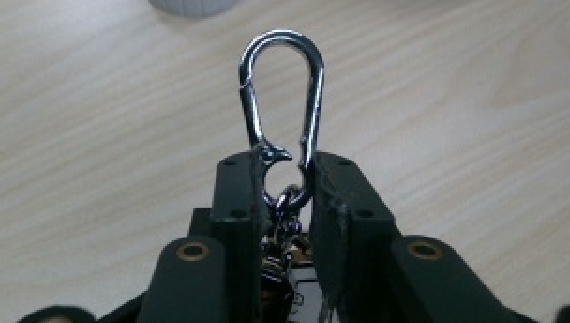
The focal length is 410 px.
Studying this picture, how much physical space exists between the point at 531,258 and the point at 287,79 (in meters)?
0.127

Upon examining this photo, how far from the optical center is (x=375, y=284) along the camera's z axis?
75mm

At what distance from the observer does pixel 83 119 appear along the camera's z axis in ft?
0.608

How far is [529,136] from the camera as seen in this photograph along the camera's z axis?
0.192 meters

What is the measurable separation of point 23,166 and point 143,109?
5.9cm

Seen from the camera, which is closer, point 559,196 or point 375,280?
point 375,280

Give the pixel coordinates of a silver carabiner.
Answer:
[284,38]

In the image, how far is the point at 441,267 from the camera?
6.5 centimetres

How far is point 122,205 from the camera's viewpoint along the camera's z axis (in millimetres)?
167

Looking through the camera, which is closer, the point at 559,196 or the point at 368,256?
the point at 368,256

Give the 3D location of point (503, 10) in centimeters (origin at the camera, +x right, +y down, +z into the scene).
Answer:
(11.8, -8.2, 22.9)

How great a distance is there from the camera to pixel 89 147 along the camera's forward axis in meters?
0.178

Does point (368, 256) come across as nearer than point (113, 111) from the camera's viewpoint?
Yes

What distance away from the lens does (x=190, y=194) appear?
0.171 m

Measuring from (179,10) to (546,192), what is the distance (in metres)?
0.195

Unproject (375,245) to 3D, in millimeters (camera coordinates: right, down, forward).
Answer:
(16, 15, 73)

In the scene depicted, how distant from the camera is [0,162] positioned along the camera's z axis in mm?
173

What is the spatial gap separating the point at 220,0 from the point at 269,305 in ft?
0.569
